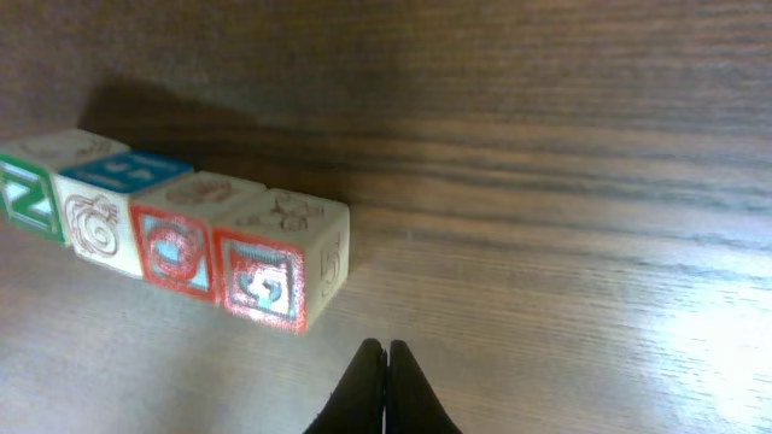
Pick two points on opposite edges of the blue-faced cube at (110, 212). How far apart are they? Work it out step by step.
Physical size: about 4.1 cm
Edge pixels: (93, 260), (133, 152)
Size in the image = sqrt((133 - 93)^2 + (260 - 152)^2) = 115 px
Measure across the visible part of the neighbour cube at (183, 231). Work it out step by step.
Physical size: about 4.1 cm
Edge pixels: (160, 286), (209, 172)
Size in the image = sqrt((209 - 160)^2 + (286 - 172)^2) = 124 px
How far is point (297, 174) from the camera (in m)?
0.130
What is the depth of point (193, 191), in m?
0.126
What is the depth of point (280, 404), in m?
0.183
